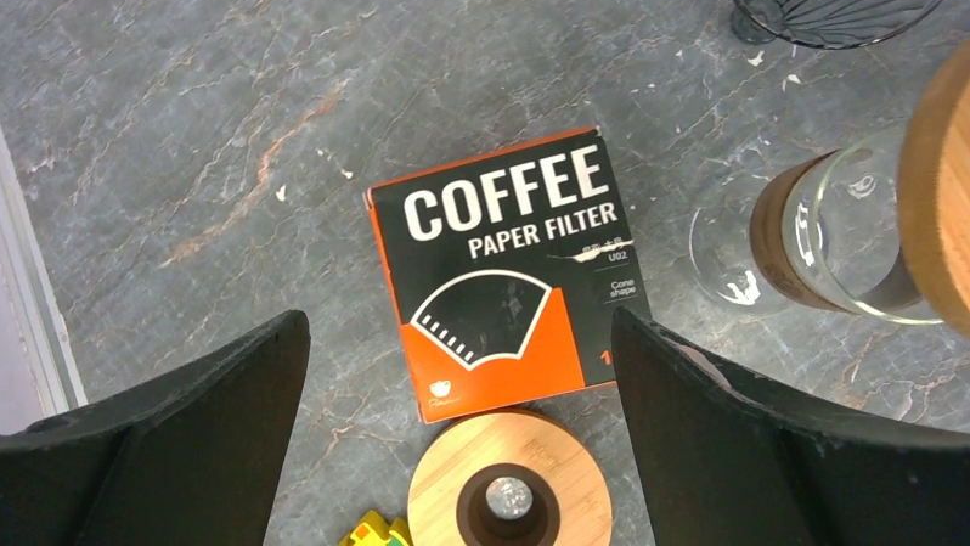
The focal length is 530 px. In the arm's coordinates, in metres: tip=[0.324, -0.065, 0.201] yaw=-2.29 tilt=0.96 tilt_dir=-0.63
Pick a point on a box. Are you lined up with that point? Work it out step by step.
Box: pixel (507, 247)
Going straight down, the gripper lands at: (491, 307)
Gap right in the image ≈ 0.009 m
Gap up in the image ≈ 0.032 m
Image right, in the arm's axes = (cos(yaw), sin(yaw)) = (cos(-2.29), sin(-2.29)) = (-0.659, -0.752)
Image up, in the arm's axes = (-sin(yaw), cos(yaw)) = (0.752, -0.659)
Move = gap right * image right + gap up * image up = 0.009 * (-0.659, -0.752) + 0.032 * (0.752, -0.659) = (0.018, -0.028) m
Target = tip + move = (0.324, -0.065) + (0.018, -0.028) = (0.342, -0.093) m
Length of the move = sqrt(0.018^2 + (-0.028)^2) = 0.033 m
Lined up (within 0.02 m)? 0.033 >= 0.02, so no
